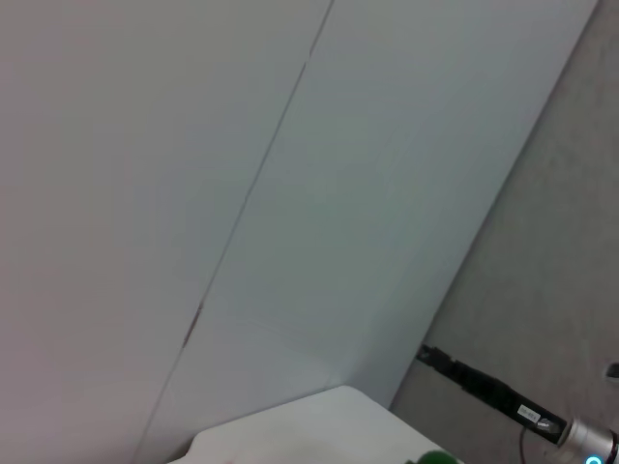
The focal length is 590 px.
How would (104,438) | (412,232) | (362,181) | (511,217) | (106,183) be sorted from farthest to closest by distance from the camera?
1. (511,217)
2. (412,232)
3. (362,181)
4. (104,438)
5. (106,183)

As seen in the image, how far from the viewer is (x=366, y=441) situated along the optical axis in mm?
860

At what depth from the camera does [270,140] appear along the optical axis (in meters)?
0.53

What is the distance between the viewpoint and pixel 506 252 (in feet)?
4.06

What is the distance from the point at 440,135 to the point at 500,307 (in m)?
0.56

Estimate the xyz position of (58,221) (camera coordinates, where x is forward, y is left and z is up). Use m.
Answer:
(0.395, 0.163, 0.008)

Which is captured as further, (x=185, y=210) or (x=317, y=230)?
(x=317, y=230)

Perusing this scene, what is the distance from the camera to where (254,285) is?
62.5 centimetres

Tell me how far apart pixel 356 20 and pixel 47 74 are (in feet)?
0.98

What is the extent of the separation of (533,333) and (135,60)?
1.07 m

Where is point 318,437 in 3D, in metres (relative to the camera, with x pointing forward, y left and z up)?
(0.803, -0.021, -0.276)

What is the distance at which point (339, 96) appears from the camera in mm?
580

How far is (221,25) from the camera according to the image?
1.373 feet

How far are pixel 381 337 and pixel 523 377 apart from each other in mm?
371

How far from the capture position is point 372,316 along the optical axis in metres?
0.98

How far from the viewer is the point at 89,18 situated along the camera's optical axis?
342 millimetres

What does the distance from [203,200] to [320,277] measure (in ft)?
0.94

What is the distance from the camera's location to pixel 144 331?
516 mm

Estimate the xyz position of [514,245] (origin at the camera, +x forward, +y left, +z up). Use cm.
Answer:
(122.7, -43.7, -2.2)

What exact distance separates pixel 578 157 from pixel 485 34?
1.589 ft

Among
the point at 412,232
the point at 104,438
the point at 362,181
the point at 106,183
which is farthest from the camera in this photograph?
the point at 412,232

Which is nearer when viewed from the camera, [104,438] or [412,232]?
[104,438]

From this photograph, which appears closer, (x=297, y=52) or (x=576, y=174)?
(x=297, y=52)
